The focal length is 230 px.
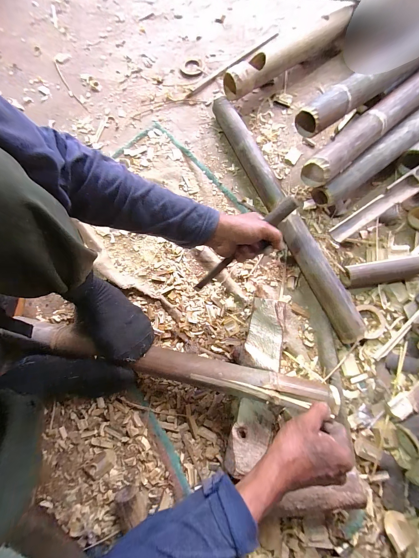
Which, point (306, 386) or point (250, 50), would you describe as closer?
point (306, 386)

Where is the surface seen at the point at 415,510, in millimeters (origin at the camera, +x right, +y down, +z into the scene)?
(388, 436, 425)

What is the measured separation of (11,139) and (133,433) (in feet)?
1.671

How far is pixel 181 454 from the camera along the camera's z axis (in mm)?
455

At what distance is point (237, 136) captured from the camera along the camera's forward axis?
55.6 cm

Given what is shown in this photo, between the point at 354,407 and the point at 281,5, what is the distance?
42.18 inches

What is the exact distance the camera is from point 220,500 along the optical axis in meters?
0.260

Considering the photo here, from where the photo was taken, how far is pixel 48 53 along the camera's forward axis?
66.0 cm

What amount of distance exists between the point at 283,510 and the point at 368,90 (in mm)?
805

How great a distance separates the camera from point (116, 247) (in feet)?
1.808

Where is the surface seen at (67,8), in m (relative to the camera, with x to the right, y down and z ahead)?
(-0.436, -0.829, 0.693)

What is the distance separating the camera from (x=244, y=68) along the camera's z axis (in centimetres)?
55.4

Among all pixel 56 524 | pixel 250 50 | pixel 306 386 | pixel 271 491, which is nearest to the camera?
pixel 271 491

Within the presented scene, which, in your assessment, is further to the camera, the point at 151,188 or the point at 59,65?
the point at 59,65

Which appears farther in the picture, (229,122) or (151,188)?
(229,122)

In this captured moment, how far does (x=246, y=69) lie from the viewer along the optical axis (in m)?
0.549

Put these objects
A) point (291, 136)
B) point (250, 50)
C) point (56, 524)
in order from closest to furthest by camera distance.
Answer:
point (56, 524) → point (291, 136) → point (250, 50)

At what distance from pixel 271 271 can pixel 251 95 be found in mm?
500

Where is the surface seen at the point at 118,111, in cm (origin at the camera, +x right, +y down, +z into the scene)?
(-25.2, -46.6, 62.8)

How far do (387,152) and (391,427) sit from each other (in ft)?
1.900

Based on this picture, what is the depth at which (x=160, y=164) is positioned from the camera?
0.587 meters

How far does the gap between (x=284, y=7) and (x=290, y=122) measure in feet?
1.174

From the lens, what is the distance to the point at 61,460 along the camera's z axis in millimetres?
461
